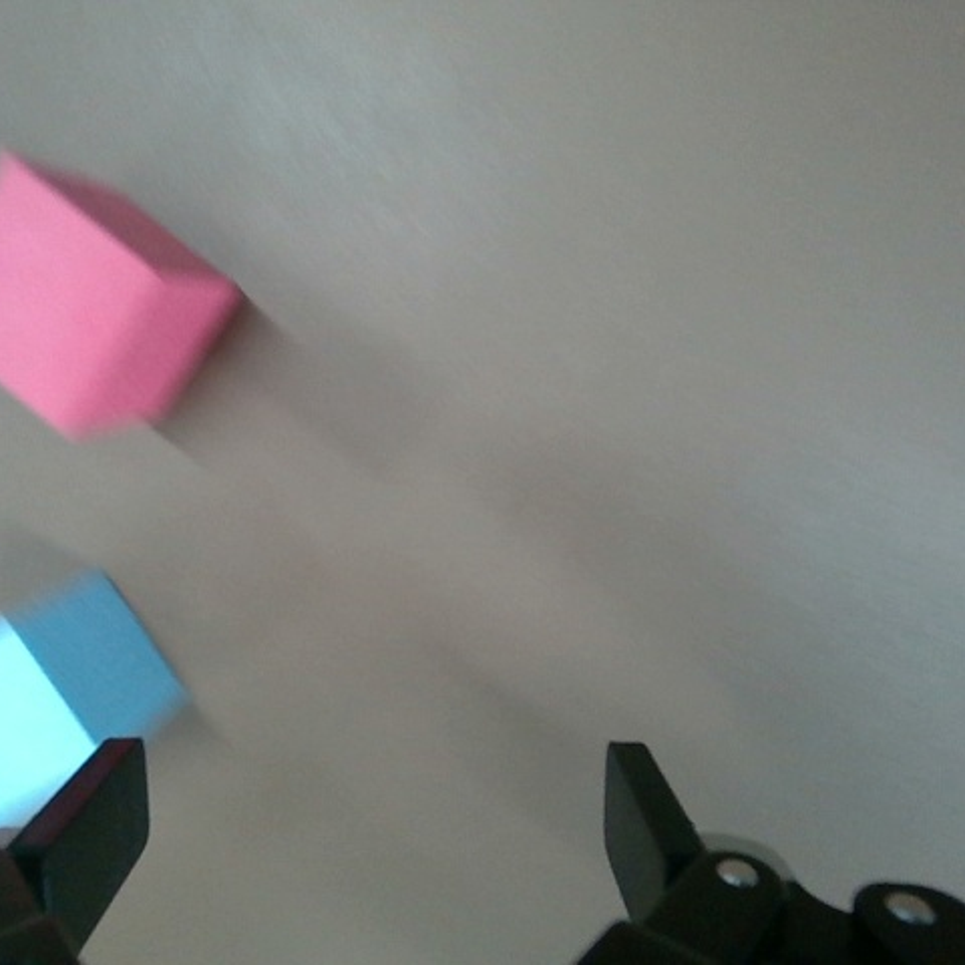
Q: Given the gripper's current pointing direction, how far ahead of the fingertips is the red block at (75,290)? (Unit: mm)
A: 81 mm forward.
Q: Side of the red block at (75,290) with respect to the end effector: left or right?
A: Left!
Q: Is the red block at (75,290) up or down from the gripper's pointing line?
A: Up.
